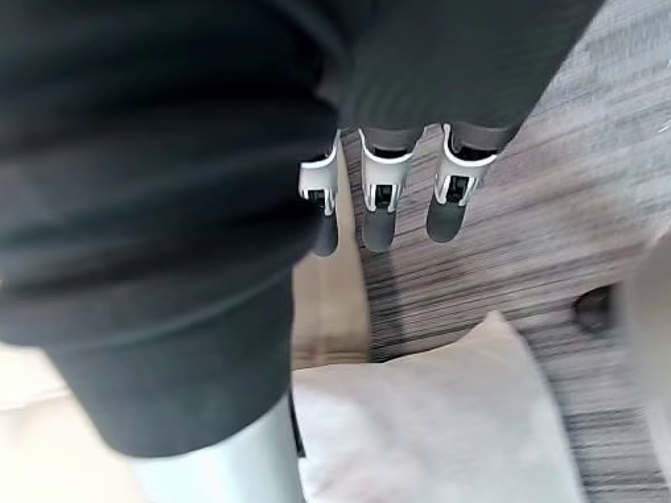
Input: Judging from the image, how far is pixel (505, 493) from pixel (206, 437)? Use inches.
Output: Roughly 15.7 in.
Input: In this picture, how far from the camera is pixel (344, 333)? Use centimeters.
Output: Depth: 52.6 cm.
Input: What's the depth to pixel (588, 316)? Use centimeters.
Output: Roughly 49.3 cm from the viewpoint.
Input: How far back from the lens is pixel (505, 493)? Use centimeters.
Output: Depth: 35.6 cm.
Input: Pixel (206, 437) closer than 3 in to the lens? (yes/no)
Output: Yes
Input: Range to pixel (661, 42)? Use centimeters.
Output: Close to 51.3 cm.
